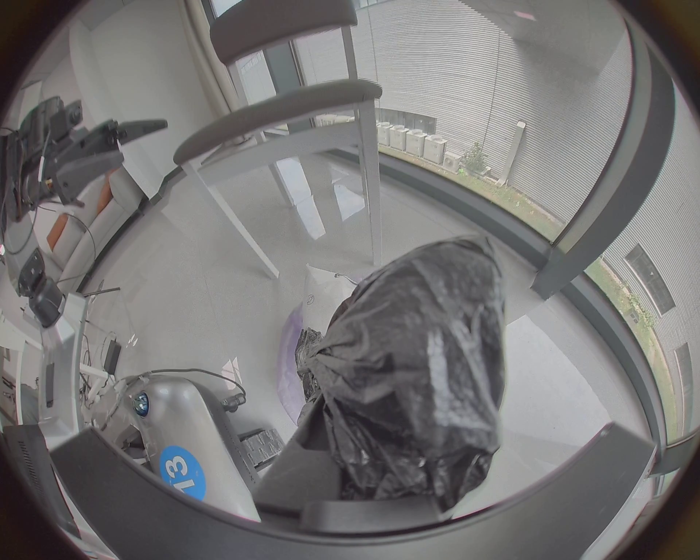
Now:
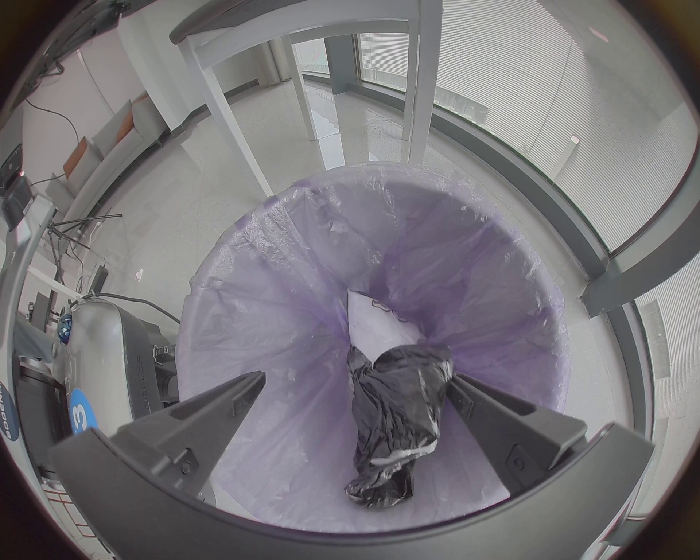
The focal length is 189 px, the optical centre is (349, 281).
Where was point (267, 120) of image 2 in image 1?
[244, 187]
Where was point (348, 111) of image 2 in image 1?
[314, 171]
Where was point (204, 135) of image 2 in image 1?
[185, 203]
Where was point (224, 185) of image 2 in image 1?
[224, 257]
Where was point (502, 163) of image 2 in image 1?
[446, 196]
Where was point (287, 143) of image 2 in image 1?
[269, 212]
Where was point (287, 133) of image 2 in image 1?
[267, 201]
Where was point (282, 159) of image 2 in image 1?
[269, 229]
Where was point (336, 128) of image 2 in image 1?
[307, 191]
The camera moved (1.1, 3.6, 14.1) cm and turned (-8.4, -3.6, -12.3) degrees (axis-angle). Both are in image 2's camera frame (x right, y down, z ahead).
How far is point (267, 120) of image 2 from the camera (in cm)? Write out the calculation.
In image 1: (244, 187)
Lens distortion: too large to triangulate
Depth ≈ 75.9 cm
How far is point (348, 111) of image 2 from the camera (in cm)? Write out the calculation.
In image 1: (314, 171)
Lens distortion: too large to triangulate
Depth ≈ 66.9 cm
